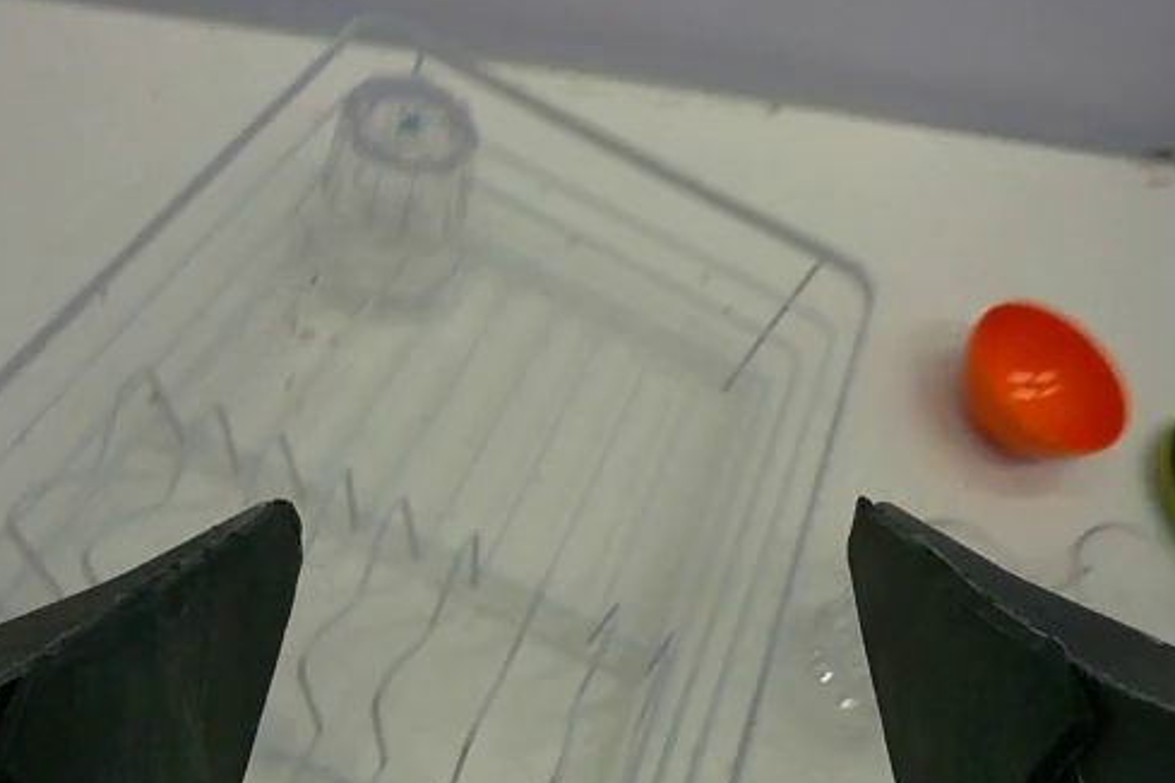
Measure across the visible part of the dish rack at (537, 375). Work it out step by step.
Actual size: about 40.2 cm
Edges: (16, 355), (746, 743)
Apparent size = sqrt((746 - 16)^2 + (743 - 355)^2) = 827 px
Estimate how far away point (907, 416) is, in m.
0.607
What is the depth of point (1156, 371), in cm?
70.9
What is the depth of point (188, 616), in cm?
10.9
